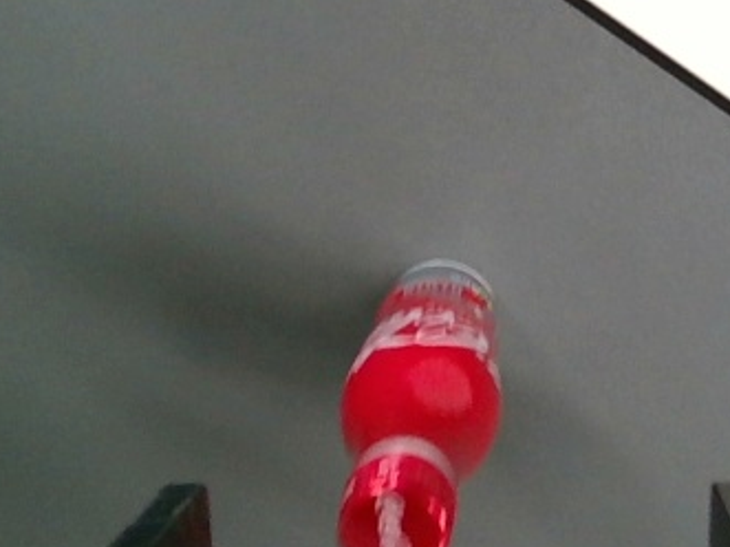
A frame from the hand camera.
Query: depth of point (x=349, y=263)
Measure in centimeters.
Result: Roughly 36.6 centimetres.
Query: Report the depth value at point (x=20, y=78). Measure in centimeters.
Result: Close to 36.6 centimetres.
Query: What's the distance from my viewpoint to point (x=320, y=354) (centimeters)?
Result: Looks like 37.8 centimetres.
Query: From the camera's point of view, is point (x=263, y=197) or point (x=406, y=413) farther away?
Result: That's point (x=263, y=197).
Query: What is the distance between the camera and point (x=100, y=51) (centimeters)?
Result: It's about 35.9 centimetres away.
Query: Tell me how far into the scene point (x=151, y=373) sits, measured from the camera. Measure in centimeters.
Result: Approximately 38.9 centimetres.
